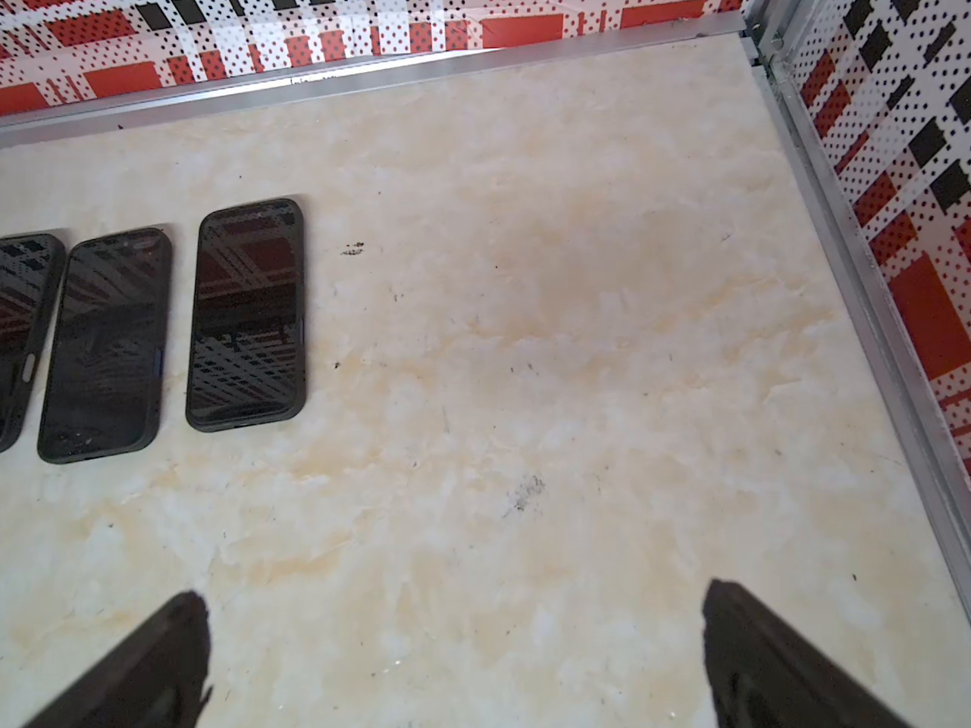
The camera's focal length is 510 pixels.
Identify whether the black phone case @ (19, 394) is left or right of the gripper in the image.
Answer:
Left
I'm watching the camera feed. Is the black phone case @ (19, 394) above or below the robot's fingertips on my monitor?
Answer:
Above
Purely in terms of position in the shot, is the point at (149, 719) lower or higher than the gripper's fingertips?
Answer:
Lower
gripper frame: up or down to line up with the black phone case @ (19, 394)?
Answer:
Down
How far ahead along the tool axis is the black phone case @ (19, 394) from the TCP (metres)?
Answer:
0.222 meters
